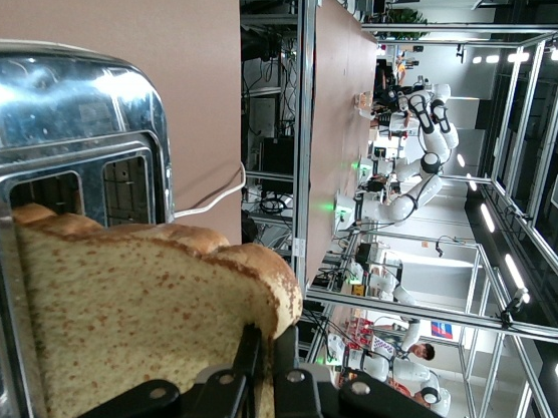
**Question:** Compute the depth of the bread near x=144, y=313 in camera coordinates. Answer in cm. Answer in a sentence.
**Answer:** From the lens, the bread near x=144, y=313 is about 16.5 centimetres away.

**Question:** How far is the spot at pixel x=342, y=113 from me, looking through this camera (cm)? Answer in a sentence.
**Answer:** The camera is separated from the spot at pixel x=342, y=113 by 200.8 centimetres.

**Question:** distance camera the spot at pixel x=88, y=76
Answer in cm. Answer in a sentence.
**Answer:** The estimated depth of the spot at pixel x=88, y=76 from the camera is 19.1 centimetres.

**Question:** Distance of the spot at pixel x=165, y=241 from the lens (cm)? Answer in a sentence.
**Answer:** The camera sees the spot at pixel x=165, y=241 at a depth of 15.6 centimetres.

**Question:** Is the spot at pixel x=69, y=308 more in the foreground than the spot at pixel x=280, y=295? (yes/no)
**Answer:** No

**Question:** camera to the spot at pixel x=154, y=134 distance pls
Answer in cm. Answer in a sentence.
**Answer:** Measured from the camera, the spot at pixel x=154, y=134 is 24.5 centimetres away.

